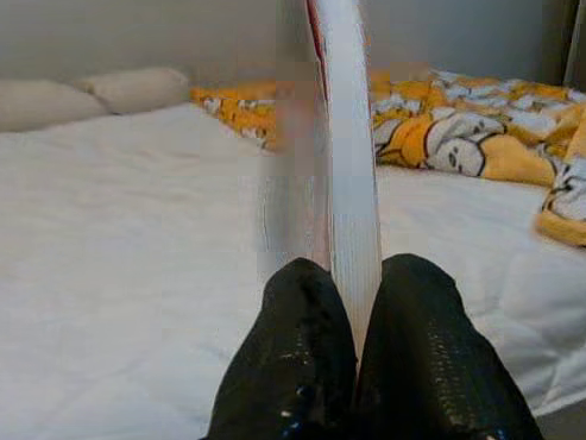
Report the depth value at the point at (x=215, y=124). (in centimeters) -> 116.7 centimeters
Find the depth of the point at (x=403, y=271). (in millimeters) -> 76 millimeters
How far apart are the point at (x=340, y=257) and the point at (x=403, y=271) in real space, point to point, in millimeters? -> 11 millimeters
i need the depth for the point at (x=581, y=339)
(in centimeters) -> 53.2 centimeters
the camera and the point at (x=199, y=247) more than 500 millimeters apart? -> yes
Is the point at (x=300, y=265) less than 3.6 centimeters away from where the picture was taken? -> no
